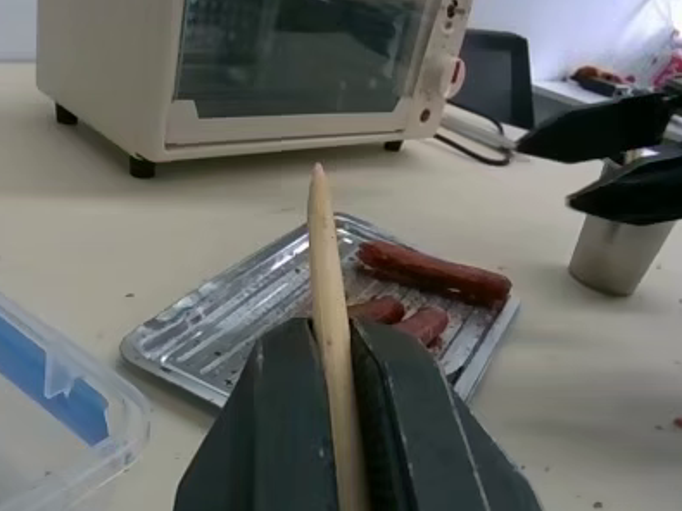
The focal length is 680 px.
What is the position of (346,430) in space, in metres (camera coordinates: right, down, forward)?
(0.000, 0.020, 0.077)

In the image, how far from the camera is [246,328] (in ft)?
1.071

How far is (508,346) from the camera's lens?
0.388 m

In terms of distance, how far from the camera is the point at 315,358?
79mm

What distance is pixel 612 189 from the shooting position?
1.097 ft

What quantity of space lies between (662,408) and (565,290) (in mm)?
127

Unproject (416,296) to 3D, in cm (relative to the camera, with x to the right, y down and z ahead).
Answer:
(4.3, 2.5, 40.9)

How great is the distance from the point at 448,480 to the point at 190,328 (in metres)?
0.261

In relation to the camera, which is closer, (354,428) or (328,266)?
(354,428)

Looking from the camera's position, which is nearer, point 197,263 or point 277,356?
point 277,356

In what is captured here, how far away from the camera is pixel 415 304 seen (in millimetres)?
395

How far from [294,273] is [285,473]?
33.2 cm

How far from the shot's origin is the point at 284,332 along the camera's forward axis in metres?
0.085

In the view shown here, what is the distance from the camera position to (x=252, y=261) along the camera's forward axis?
15.37 inches

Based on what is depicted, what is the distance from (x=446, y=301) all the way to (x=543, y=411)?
9.6 cm

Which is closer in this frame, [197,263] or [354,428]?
[354,428]

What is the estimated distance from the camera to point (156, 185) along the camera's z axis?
480 millimetres
